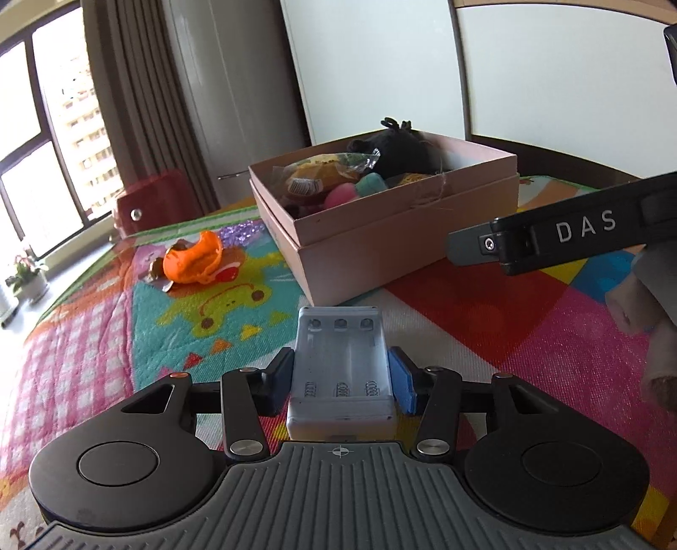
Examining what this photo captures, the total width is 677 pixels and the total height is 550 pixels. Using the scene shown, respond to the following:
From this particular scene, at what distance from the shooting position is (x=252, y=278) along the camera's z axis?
10.09 inches

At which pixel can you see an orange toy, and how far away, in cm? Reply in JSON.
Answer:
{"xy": [193, 260], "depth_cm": 25.6}

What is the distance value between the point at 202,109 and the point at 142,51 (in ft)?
1.235

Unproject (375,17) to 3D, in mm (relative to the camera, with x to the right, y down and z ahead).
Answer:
(55, -422, 381)

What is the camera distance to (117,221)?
2.332ft

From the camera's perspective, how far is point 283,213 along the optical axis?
0.193m

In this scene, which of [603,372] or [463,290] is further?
[463,290]

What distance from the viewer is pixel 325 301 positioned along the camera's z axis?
204mm

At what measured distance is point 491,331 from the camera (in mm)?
167

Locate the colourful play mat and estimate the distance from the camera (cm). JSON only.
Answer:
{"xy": [465, 321], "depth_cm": 17.8}

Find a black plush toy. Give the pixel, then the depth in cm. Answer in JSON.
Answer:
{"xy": [393, 150], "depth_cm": 29.7}

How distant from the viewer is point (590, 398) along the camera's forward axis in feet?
0.375

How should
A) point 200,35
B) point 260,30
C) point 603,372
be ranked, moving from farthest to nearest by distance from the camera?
point 260,30 → point 200,35 → point 603,372

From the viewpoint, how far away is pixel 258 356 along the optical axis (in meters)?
0.185

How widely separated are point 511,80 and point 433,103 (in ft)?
0.445

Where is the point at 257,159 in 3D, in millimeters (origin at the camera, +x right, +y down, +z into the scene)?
(-249, -354, 869)

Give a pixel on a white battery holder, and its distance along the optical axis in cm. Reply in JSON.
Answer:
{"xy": [342, 368], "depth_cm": 13.3}

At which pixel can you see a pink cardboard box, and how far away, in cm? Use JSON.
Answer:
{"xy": [405, 236], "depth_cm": 20.3}

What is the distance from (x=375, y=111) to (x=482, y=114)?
216mm

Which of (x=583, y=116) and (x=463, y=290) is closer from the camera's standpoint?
(x=463, y=290)

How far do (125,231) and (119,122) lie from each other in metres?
0.438

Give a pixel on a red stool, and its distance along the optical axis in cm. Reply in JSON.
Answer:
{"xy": [156, 198], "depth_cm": 71.5}

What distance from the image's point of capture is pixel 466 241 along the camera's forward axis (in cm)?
14.4
